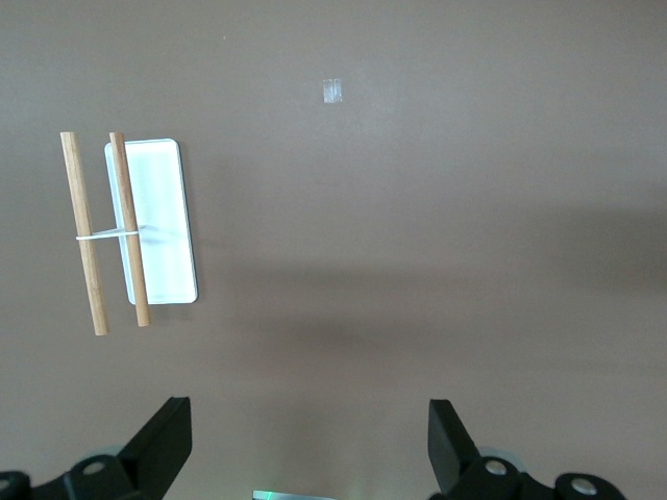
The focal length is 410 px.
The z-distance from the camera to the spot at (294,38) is 530 mm.
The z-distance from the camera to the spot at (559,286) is 570 mm.
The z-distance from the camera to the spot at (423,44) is 521 mm.
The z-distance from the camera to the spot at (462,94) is 529 mm.
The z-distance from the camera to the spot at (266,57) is 537 mm.
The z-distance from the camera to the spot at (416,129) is 542 mm.
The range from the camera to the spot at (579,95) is 520 mm.
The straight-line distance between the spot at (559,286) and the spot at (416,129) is 300 mm.
